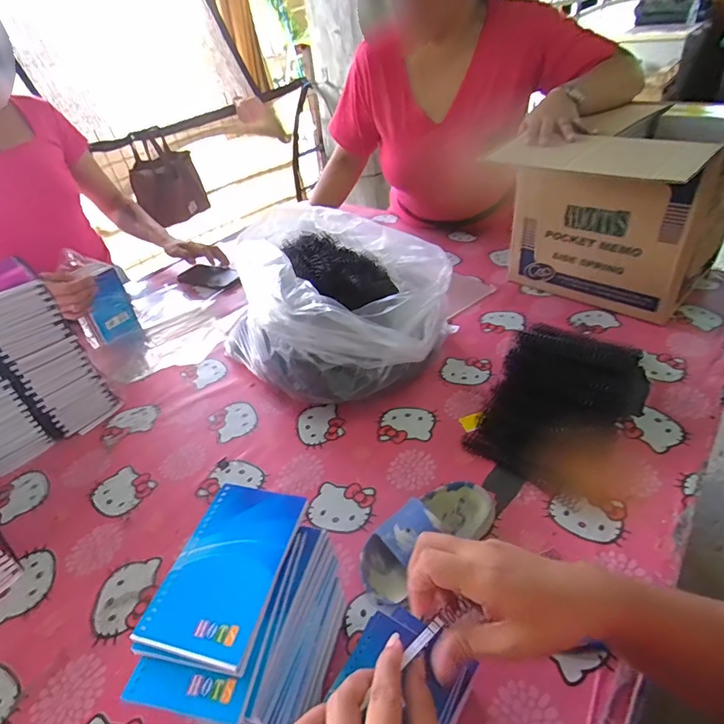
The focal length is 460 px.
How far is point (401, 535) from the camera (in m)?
0.483
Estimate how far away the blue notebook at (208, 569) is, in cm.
35.3
